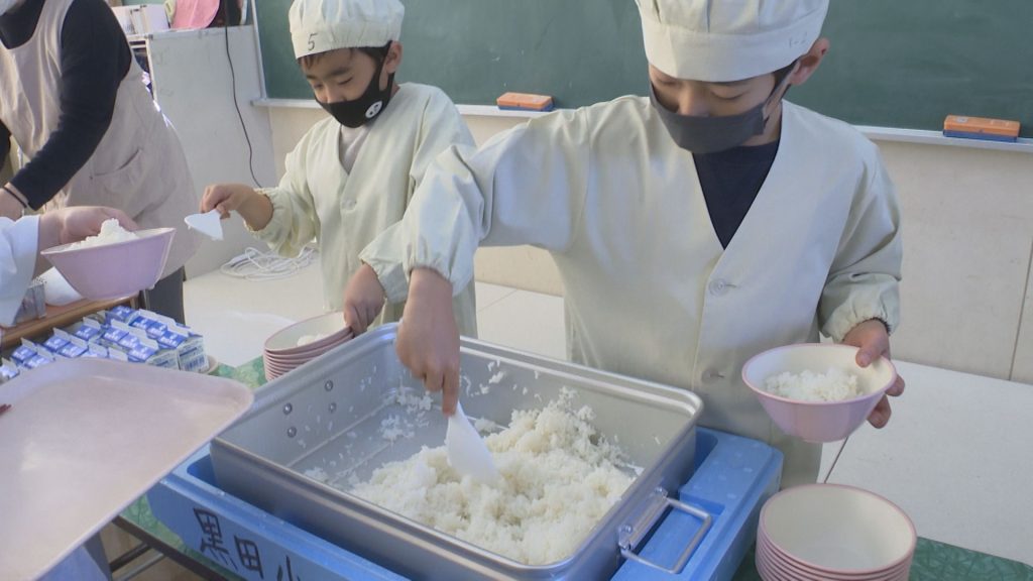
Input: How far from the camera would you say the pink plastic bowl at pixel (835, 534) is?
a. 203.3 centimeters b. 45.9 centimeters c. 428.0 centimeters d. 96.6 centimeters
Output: d. 96.6 centimeters
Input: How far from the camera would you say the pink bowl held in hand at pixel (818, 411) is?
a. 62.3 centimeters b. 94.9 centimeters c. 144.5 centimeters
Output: b. 94.9 centimeters
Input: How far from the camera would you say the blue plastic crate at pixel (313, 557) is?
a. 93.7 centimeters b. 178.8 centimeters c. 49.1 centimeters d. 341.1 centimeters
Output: a. 93.7 centimeters
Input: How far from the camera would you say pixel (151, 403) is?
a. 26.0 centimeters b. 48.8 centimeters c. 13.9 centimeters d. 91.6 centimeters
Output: d. 91.6 centimeters
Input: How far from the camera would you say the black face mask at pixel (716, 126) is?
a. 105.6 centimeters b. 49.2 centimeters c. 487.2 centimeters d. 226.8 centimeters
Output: a. 105.6 centimeters
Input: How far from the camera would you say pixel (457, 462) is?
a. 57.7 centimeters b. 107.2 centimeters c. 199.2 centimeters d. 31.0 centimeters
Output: b. 107.2 centimeters
